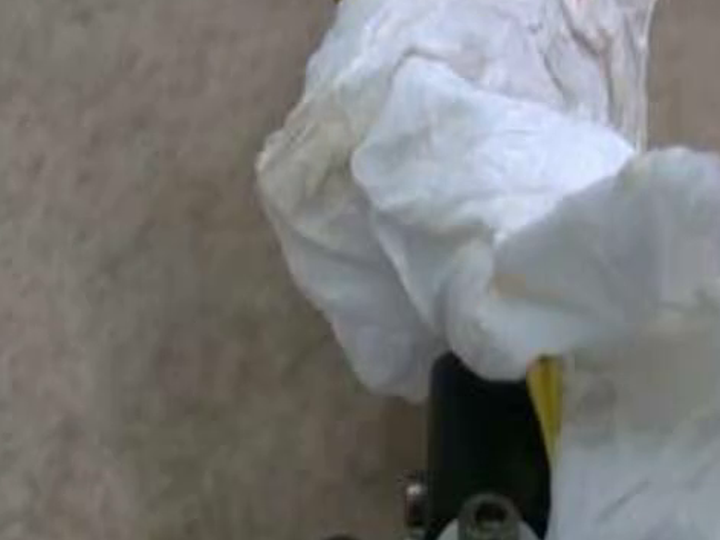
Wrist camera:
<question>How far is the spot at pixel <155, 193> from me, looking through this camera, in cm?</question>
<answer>about 17.5 cm</answer>
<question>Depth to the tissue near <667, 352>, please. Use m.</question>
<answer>about 0.082 m</answer>
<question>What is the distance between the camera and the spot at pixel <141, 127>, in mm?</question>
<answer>about 187 mm</answer>
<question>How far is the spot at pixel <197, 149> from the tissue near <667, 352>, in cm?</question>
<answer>about 12.6 cm</answer>
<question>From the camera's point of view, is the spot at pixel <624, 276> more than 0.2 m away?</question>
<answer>no</answer>
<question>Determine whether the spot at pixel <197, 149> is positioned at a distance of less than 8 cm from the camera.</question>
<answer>no</answer>
